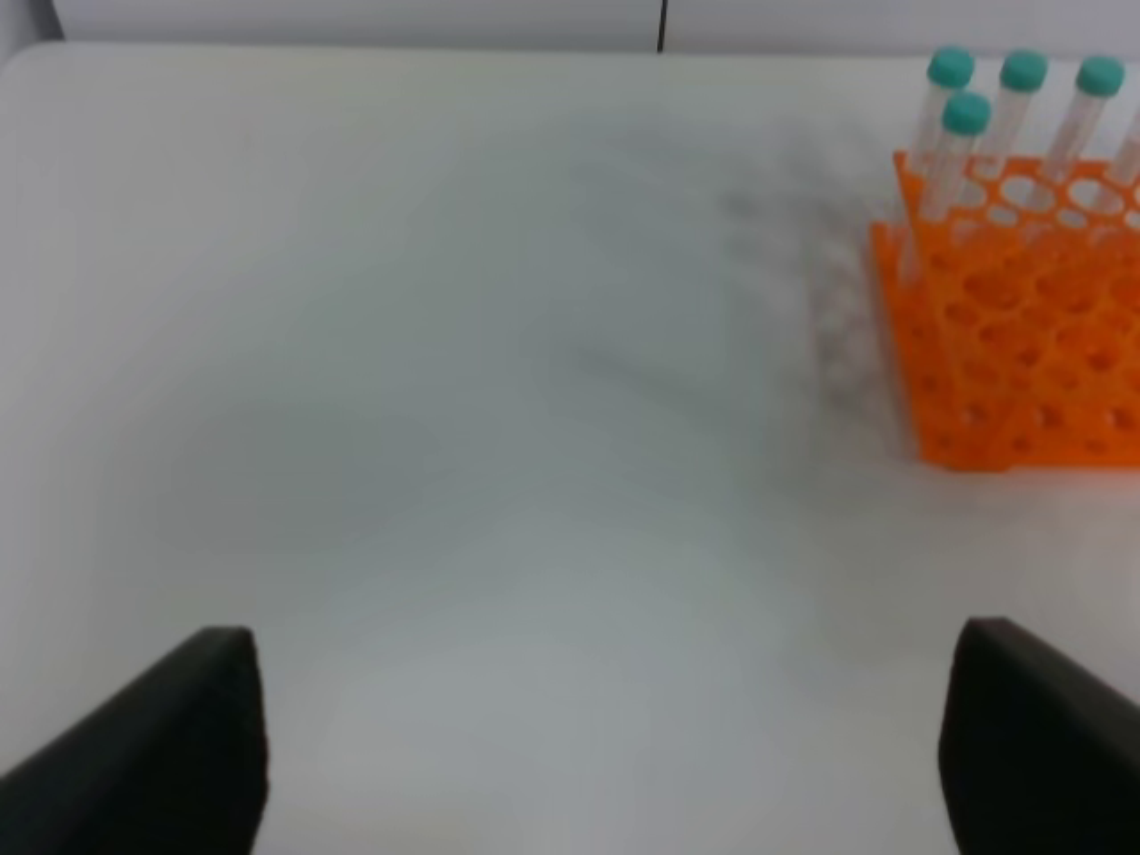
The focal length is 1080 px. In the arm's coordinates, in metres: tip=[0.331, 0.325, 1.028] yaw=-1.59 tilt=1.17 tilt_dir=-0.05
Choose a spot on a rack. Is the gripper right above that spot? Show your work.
Rack: pixel (1016, 321)
Where the gripper would land: below the picture
Error right in the picture ~ 0.222 m
Error up in the picture ~ 0.327 m
Picture right, in the arm's axes = (cos(yaw), sin(yaw)) = (cos(-1.59), sin(-1.59)) = (-0.019, -1.000)
Picture up, in the arm's axes = (-sin(yaw), cos(yaw)) = (1.000, -0.019)
Move = error right * picture right + error up * picture up = 0.222 * (-0.019, -1.000) + 0.327 * (1.000, -0.019) = (0.323, -0.228) m
Goal = tip + move = (0.331, 0.325) + (0.323, -0.228) = (0.654, 0.097) m
Distance to move = sqrt(0.323**2 + (-0.228)**2) = 0.395 m
Lined up (within 0.02 m)? 0.395 >= 0.02, so no
